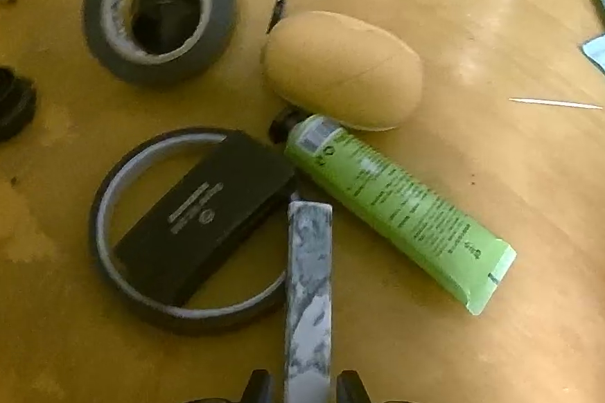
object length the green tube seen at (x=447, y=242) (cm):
10.1
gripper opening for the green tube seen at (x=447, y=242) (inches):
1.0
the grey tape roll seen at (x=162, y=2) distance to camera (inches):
8.6
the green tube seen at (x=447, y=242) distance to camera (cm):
19.3
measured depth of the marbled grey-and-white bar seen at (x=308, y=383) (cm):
13.8
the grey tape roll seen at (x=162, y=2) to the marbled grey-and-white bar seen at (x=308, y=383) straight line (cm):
18.6
